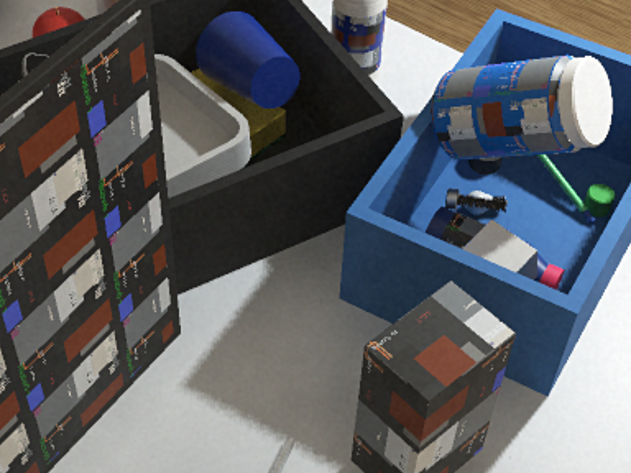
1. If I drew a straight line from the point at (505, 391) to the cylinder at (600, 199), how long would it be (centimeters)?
22.5 cm
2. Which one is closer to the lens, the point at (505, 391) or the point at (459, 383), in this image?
the point at (459, 383)
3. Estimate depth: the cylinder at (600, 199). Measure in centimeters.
112.7 cm
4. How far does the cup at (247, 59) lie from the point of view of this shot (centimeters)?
109.8 cm
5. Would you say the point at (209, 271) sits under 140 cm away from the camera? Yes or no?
yes
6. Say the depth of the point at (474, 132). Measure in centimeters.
102.2 cm
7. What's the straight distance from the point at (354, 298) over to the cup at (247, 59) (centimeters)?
24.4 cm
